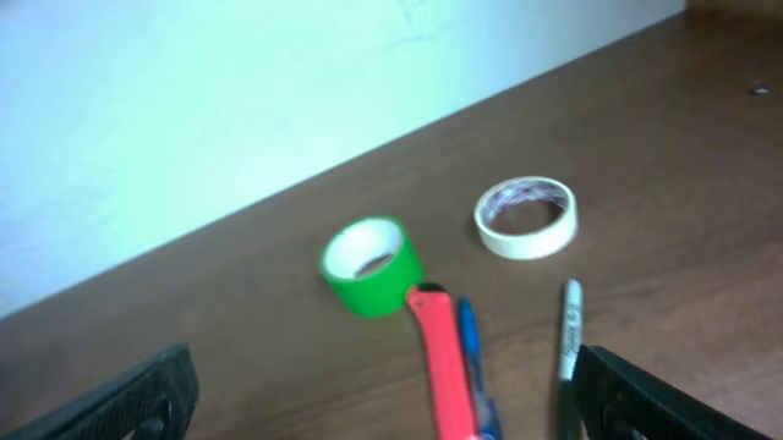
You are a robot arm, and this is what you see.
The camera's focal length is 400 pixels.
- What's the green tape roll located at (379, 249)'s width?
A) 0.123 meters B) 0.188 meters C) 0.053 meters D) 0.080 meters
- D
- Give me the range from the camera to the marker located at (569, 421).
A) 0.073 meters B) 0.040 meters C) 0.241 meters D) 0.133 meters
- C
